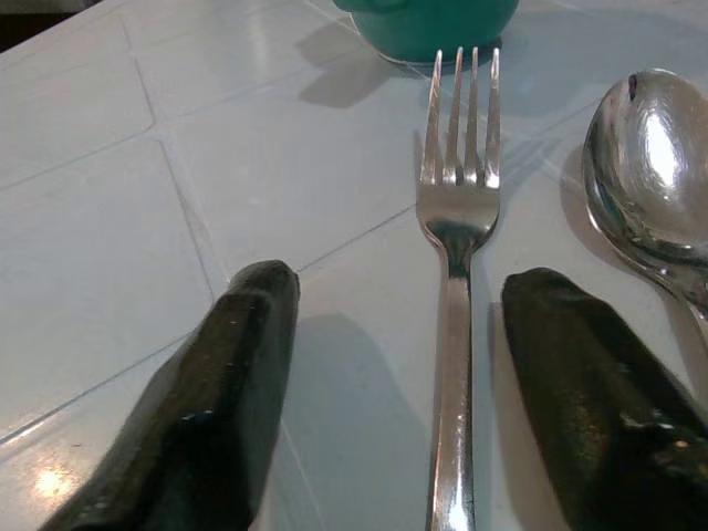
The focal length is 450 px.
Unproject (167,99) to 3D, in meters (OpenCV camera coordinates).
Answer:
(-0.084, -0.073, 0.204)

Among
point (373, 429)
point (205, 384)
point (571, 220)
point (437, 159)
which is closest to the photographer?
point (205, 384)

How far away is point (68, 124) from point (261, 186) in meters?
0.108

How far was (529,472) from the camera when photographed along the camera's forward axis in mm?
82

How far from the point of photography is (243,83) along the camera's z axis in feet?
0.679

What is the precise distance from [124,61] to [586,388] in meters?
0.267

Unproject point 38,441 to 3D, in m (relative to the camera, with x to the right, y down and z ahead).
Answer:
(-0.067, 0.039, 0.096)

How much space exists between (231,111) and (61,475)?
145 mm

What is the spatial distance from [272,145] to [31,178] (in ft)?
0.298

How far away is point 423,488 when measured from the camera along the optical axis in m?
0.083

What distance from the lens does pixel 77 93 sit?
0.217m

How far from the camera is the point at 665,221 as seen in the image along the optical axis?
103mm

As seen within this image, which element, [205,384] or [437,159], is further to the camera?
[437,159]

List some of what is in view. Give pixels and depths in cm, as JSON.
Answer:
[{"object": "spoon", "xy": [647, 167], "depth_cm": 11.0}, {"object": "steel fork", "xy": [460, 167], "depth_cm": 14.5}]

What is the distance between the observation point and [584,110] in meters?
0.166

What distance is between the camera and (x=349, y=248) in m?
0.127

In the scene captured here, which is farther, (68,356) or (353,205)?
(353,205)

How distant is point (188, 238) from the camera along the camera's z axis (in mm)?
136
